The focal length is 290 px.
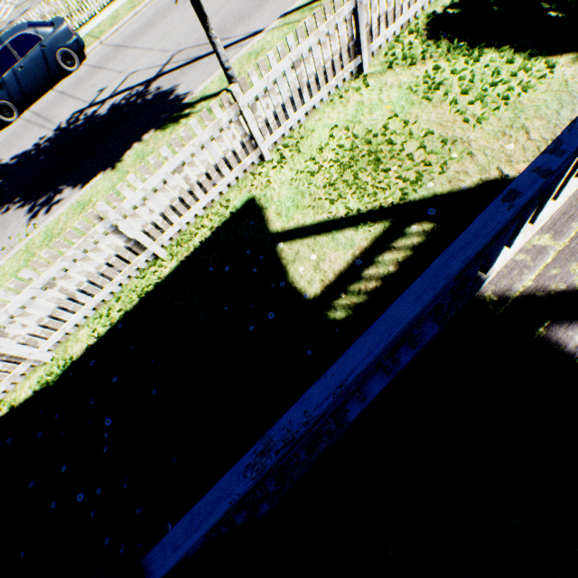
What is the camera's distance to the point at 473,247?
127 cm

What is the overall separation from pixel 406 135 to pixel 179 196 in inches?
160

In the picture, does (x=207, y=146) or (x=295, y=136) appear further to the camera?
(x=295, y=136)

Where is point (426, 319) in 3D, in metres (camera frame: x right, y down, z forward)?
(1.03, 0.23, 2.16)

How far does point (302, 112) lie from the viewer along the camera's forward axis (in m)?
5.09

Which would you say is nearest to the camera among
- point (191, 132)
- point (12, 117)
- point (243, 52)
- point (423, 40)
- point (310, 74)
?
point (310, 74)

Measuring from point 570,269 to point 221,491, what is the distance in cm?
264

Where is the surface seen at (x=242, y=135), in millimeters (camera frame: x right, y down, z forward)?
(-754, -2483, 4688)

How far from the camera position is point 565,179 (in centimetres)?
201

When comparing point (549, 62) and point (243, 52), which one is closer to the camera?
point (549, 62)

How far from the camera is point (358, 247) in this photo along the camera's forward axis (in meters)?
3.85

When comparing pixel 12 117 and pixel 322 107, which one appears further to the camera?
pixel 12 117

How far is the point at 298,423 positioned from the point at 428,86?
5572 millimetres

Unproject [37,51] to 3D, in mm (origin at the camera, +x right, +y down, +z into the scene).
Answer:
(-9029, -8543, 10375)

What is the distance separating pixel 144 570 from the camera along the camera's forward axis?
3.78ft

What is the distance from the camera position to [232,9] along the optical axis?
8.79 metres

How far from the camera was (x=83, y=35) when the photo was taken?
12844 millimetres

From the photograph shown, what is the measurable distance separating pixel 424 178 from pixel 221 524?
4.30 meters

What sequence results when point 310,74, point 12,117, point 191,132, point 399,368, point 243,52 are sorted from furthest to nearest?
point 12,117, point 243,52, point 191,132, point 310,74, point 399,368

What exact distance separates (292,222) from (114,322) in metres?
3.30

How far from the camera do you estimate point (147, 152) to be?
21.5 ft

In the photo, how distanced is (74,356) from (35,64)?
12.3 m

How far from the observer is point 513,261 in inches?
87.3
